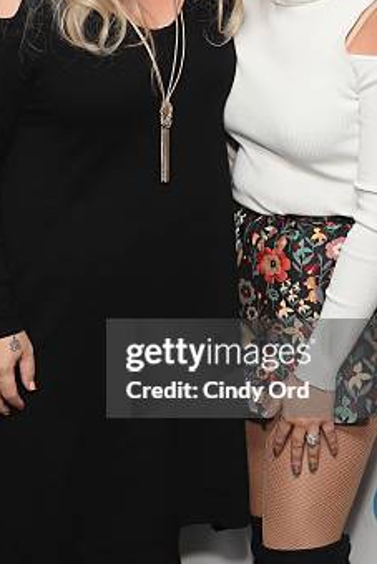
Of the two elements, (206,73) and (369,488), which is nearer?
(206,73)

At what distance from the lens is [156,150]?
153 centimetres

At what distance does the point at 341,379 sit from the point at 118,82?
51 cm

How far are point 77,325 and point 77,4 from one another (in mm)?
429

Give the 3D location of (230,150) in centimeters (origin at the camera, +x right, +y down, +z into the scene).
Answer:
(6, -20, 171)

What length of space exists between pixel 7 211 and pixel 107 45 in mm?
256

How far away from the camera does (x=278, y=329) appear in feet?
5.27

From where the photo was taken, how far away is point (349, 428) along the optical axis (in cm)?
164

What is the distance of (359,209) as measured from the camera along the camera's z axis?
4.99 feet

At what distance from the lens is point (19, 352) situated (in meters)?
1.55

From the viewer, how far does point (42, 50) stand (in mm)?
1441

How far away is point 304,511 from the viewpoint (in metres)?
1.65

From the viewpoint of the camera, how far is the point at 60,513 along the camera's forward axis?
1.63 meters

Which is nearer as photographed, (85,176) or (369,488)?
(85,176)

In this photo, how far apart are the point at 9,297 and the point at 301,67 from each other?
1.62 ft

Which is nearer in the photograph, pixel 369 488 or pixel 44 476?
pixel 44 476

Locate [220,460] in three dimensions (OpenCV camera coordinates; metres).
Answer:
(0.05, 0.26, 1.71)

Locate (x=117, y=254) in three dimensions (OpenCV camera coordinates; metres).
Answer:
(-0.10, -0.04, 1.55)

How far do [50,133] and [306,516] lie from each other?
64 cm

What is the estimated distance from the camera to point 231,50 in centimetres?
161

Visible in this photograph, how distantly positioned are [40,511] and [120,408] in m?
0.18
